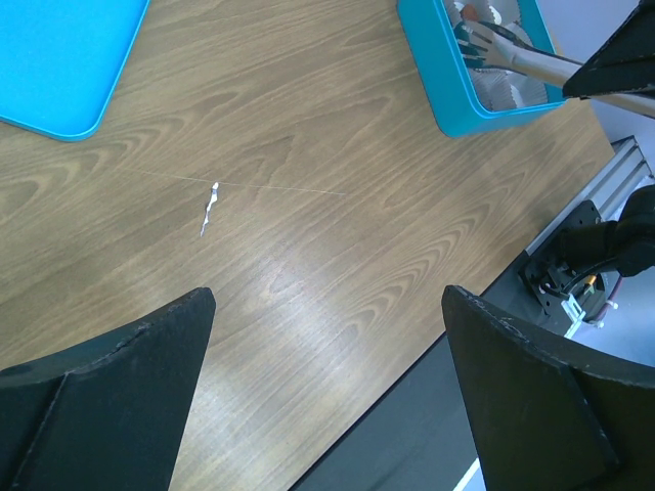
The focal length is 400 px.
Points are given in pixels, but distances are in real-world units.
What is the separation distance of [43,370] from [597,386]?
0.10m

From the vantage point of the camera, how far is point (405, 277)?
15.94 inches

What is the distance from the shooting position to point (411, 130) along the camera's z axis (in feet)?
1.46

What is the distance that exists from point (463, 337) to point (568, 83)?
0.982 feet

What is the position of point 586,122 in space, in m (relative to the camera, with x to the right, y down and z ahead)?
(0.400, -0.198, 0.619)

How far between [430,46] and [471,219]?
0.655 feet

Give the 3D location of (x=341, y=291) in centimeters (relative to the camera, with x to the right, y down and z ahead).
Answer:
(0.9, 3.9, 36.9)

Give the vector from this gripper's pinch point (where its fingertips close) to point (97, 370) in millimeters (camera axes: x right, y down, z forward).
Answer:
(-43, 6, -73)

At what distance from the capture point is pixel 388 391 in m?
0.37

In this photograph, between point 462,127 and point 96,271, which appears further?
point 462,127

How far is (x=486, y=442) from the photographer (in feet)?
0.36

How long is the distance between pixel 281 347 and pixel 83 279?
6.15 inches

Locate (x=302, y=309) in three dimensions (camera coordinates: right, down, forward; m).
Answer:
(-0.025, 0.053, 0.349)

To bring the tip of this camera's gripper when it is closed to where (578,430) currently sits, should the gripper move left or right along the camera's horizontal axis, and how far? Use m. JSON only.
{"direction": "right", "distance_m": 0.045}

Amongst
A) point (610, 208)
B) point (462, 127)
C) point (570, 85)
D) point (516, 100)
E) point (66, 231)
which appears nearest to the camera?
point (66, 231)

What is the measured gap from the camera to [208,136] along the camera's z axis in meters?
0.34

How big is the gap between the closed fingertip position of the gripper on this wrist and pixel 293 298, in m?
0.20

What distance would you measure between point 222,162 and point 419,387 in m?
0.28

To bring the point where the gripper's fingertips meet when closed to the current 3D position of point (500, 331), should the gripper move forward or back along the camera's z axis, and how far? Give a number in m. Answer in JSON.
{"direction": "back", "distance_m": 0.050}

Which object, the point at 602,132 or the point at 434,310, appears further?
the point at 602,132

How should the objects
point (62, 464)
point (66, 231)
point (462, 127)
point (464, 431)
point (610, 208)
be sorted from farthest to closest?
point (610, 208)
point (462, 127)
point (464, 431)
point (66, 231)
point (62, 464)

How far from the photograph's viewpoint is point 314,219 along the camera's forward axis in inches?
14.57

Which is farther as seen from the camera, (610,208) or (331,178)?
(610,208)

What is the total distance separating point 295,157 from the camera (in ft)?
1.22

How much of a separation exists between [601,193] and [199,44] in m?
0.59

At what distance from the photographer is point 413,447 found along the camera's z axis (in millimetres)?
372

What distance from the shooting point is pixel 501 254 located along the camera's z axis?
1.561ft
